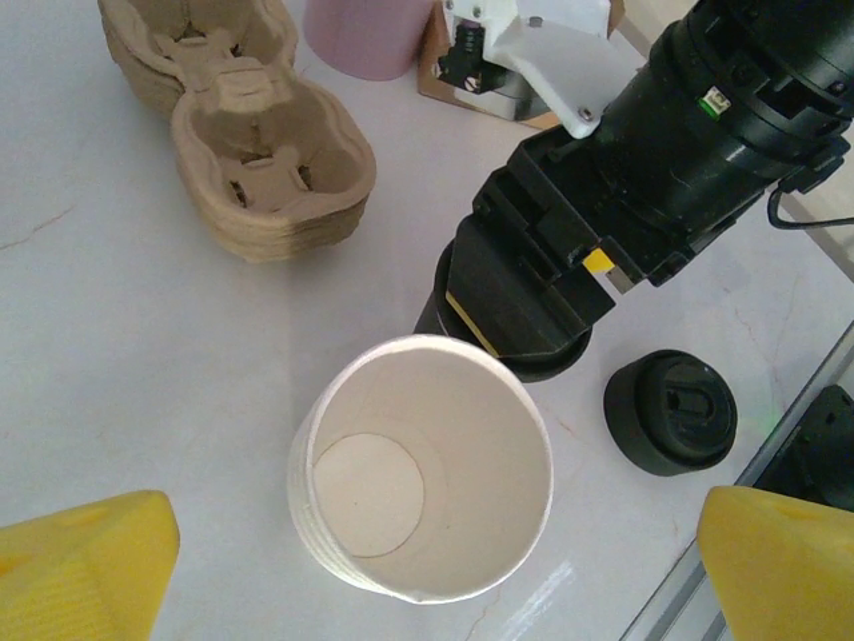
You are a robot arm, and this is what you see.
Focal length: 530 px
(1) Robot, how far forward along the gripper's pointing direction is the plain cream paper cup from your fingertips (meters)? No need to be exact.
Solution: 0.18 m.
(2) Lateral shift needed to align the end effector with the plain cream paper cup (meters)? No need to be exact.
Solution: 0.03 m to the left.
